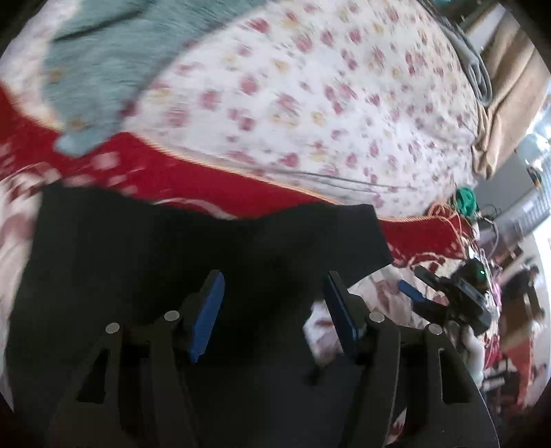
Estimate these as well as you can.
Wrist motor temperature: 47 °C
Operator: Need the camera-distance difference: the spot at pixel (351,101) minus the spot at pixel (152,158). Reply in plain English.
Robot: Looks like 6.5 centimetres.
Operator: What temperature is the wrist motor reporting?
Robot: 47 °C
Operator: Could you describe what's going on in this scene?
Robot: A dark piece of fabric is spread over a floral covering with a red border, and a bluish-green cloth lies near the top left. Dark gripper fingers reach in from the bottom, while some mechanical equipment and cables can be seen at the right.
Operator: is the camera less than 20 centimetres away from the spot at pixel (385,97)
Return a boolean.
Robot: False
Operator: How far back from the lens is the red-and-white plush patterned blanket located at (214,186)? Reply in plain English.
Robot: Roughly 27.4 centimetres.
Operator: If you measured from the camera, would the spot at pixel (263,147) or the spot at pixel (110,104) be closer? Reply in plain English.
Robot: Closer: the spot at pixel (110,104)
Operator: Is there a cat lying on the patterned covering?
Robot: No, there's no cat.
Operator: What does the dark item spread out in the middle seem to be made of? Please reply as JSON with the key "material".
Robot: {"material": "fabric"}
